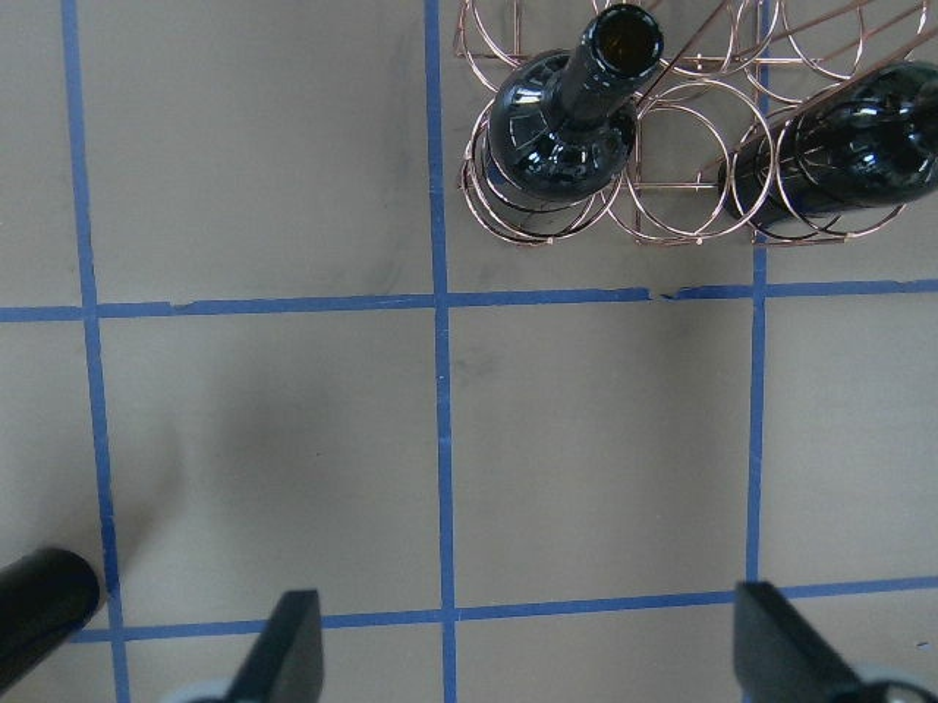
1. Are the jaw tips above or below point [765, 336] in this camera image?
below
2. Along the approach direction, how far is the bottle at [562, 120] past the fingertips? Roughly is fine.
14 cm
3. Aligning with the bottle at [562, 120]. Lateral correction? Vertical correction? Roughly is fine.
3 cm right, 14 cm up
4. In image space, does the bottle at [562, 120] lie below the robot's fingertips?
no
